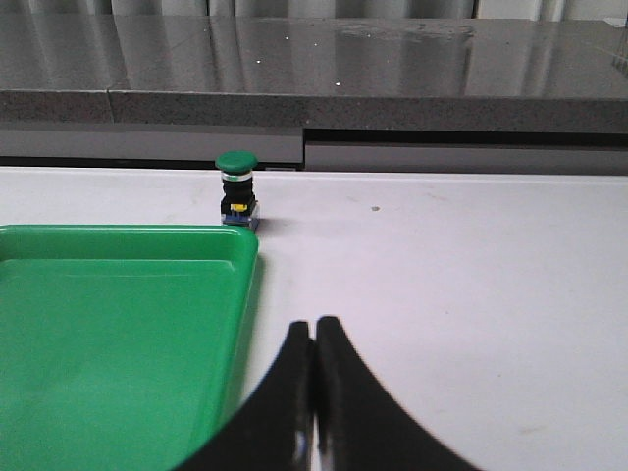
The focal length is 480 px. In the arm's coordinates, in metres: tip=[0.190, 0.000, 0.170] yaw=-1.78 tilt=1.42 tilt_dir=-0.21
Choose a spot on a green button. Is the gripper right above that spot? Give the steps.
Green button: at (236, 161)
Spot straight below the gripper: below the image
Offset right in the image ~ -0.071 m
Offset up in the image ~ 0.326 m
Image right, in the arm's axes = (cos(yaw), sin(yaw)) = (cos(-1.78), sin(-1.78)) = (-0.208, -0.978)
Image up, in the arm's axes = (-sin(yaw), cos(yaw)) = (0.978, -0.208)
Move = offset right * image right + offset up * image up = -0.071 * (-0.208, -0.978) + 0.326 * (0.978, -0.208) = (0.334, 0.002) m
Target = tip + move = (0.190, 0.000) + (0.334, 0.002) = (0.524, 0.002) m
Distance to move = sqrt(0.334**2 + 0.002**2) = 0.334 m
Lined up (within 0.02 m)? 0.334 >= 0.02, so no
